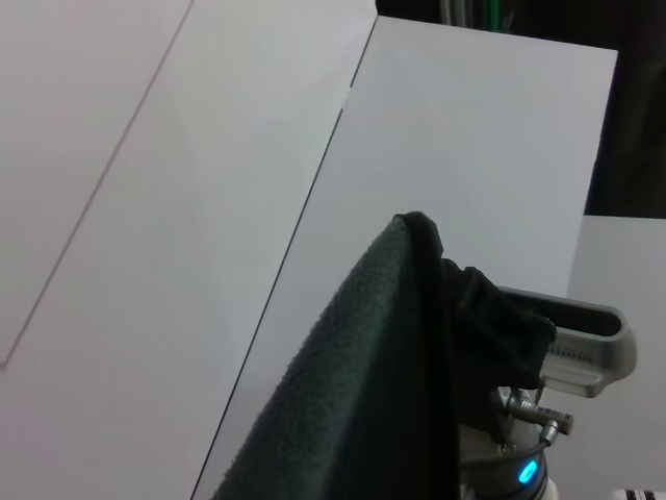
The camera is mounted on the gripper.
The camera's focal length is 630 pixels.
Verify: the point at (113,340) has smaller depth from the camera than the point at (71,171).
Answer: No.
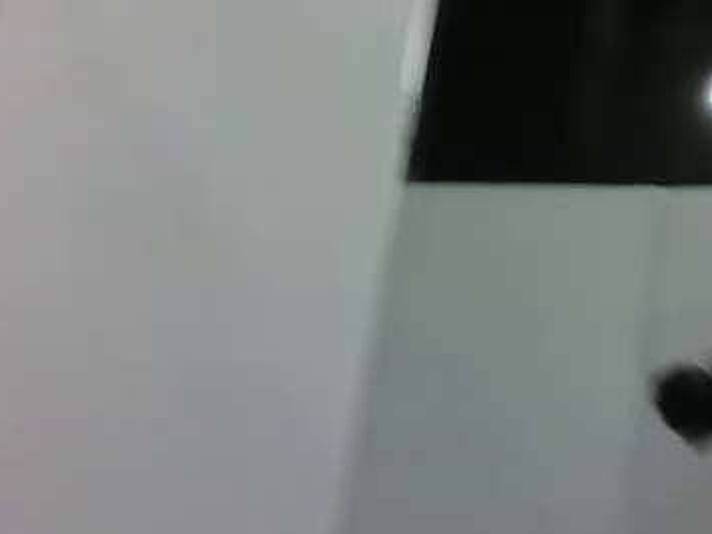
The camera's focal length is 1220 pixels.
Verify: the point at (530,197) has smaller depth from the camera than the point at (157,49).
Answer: No.
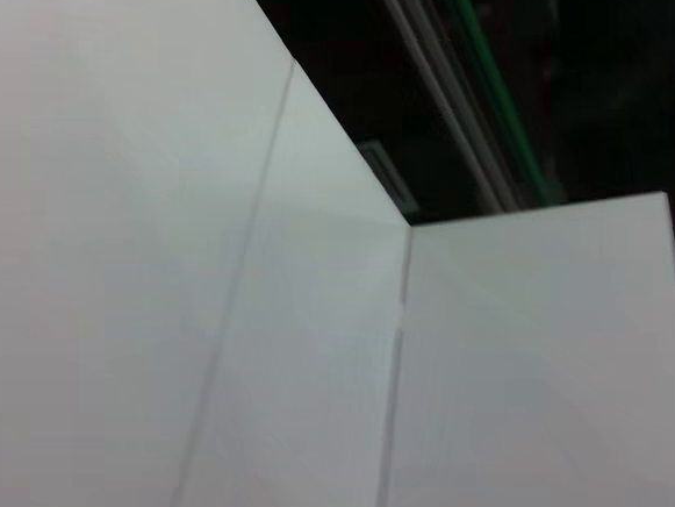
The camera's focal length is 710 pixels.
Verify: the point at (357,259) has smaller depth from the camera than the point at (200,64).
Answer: No.
